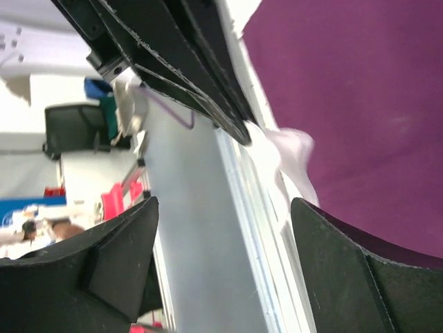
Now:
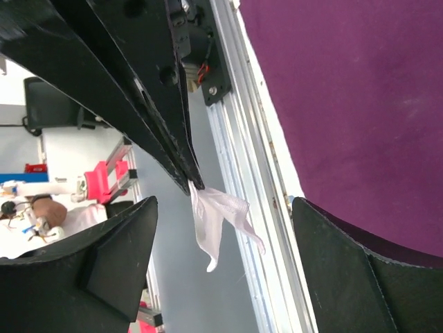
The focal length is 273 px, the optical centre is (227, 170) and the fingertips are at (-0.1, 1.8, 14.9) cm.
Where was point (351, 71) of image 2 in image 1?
[346, 93]
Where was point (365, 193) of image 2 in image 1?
[366, 206]
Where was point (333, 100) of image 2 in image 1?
[332, 120]
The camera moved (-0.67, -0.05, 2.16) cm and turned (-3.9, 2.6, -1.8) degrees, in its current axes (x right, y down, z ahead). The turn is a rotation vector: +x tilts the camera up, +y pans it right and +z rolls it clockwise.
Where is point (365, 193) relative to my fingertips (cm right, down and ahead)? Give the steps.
In image 1: (366, 206)
Lens distortion: small
Corrected for the turn = (366, 206) rotated by (3.9, -2.6, 1.8) degrees = (349, 191)
Parallax in x = 349 - 365 = -16 px
Pixels from centre = 349 - 227 = 122 px
Depth = (focal length * move right - pixels from centre * move ahead) / parallax = (273 * (-0.67) - 122 * 2.16) / (-16) = (-182.91 - 263.52) / (-16) = -446.43 / (-16) = 27.9 cm
Right of the camera = (x - centre x) * depth / focal length = (365 - 227) * 27.9 / 273 = 14.1 cm
Down from the camera = (y - centre y) * depth / focal length = (193 - 170) * 27.9 / 273 = 2.4 cm
From the fingertips = (right, down, depth) - fingertips = (14.1, 2.4, 27.9) - (-0.1, 1.8, 14.9) = (14.2, 0.6, 13.0) cm
Between the fingers? no
